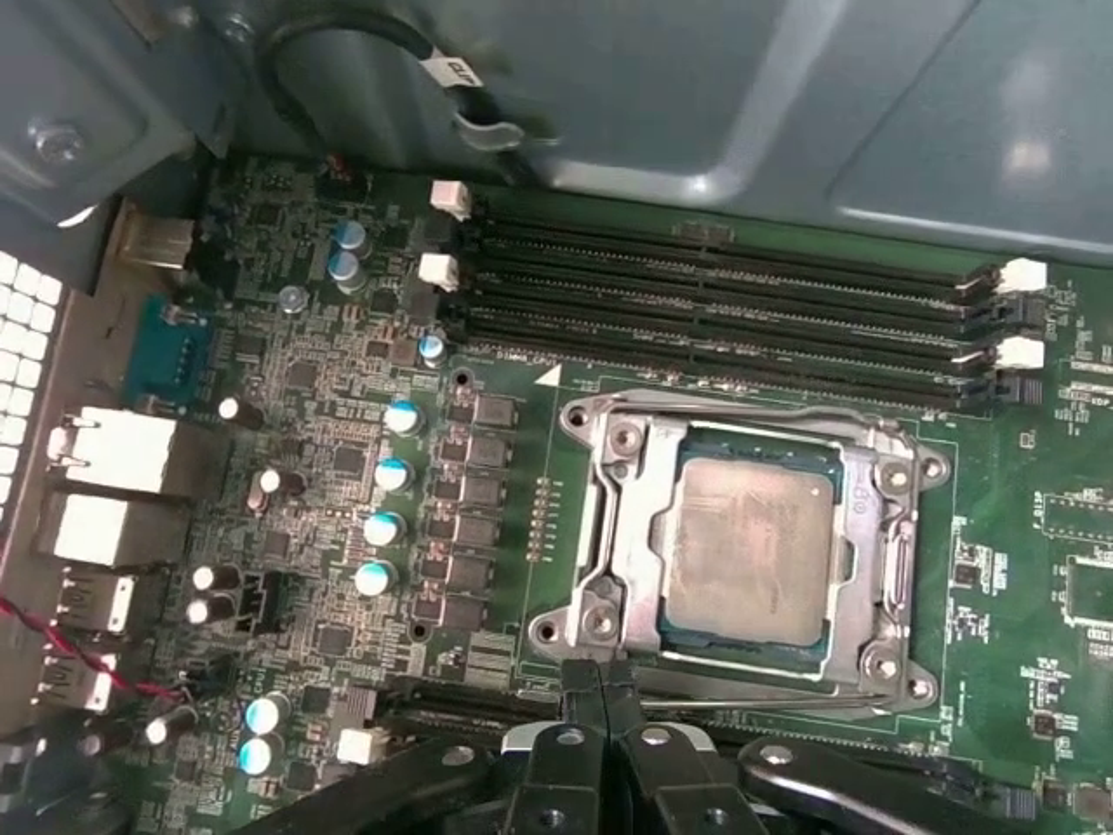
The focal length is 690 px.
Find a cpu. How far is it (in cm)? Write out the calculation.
Pixel: (750, 550)
Edge pixels: (738, 641), (751, 461)
Size in pixels = sqrt((751 - 738)^2 + (641 - 461)^2) = 180 px
Physical size ≈ 4.4 cm
Depth = focal length * physical size / size in pixels = 690 * 4.4 / 180 = 16.9 cm
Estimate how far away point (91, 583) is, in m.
0.16
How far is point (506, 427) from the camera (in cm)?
17.8
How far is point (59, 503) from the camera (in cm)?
15.1
